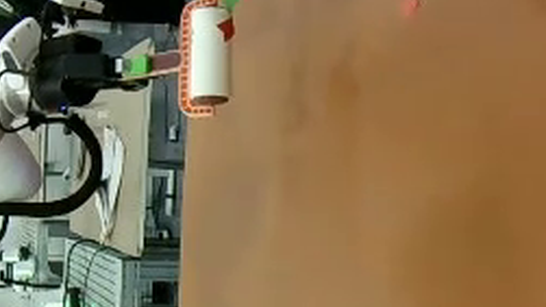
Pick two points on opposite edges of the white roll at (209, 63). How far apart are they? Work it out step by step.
Physical size ≈ 10.8 cm
Edges: (209, 7), (209, 103)
Size in the image = 103 − 7 = 96 px
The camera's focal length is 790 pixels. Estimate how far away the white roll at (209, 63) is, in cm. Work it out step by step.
Distance from the camera = focal length × physical size ÷ size in the image = 790 × 10.8 ÷ 96 = 88.9 cm
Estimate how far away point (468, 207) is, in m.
0.626
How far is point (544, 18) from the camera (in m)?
0.546
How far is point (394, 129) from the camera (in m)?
0.727
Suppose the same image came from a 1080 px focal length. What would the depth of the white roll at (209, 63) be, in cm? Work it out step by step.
Distance from the camera = focal length × physical size ÷ size in the image = 1080 × 10.8 ÷ 96 = 121.5 cm
